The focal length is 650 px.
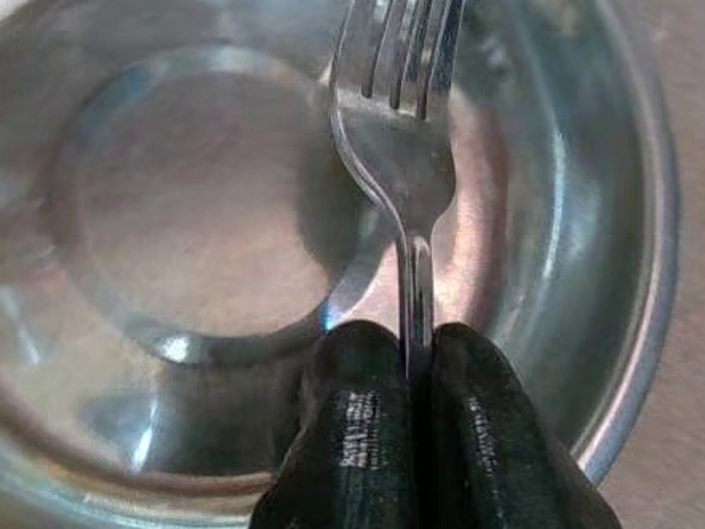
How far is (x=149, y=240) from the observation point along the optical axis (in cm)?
13.6

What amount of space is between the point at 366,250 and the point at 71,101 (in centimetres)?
7.0

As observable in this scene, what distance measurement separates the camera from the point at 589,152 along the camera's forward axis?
148mm

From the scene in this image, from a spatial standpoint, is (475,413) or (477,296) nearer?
(475,413)

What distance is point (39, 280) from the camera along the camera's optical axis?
130 millimetres

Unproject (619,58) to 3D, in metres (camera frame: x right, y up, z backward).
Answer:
(0.063, 0.048, -0.155)

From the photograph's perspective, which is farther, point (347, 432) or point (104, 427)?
point (104, 427)

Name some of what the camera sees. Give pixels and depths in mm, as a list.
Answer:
- fork (400, 119): 124 mm

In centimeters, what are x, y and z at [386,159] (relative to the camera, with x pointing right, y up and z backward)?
(0.6, 2.0, -12.2)

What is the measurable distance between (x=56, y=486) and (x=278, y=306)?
0.054 metres

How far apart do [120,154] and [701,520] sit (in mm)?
142

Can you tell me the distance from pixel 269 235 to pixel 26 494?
6.8 centimetres

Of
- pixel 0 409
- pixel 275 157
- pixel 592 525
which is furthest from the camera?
pixel 275 157

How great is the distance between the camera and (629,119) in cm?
15.1

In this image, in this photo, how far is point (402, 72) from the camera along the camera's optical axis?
0.124 m

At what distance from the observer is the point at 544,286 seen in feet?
0.460

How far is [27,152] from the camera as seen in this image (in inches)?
5.34

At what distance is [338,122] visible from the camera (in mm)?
125
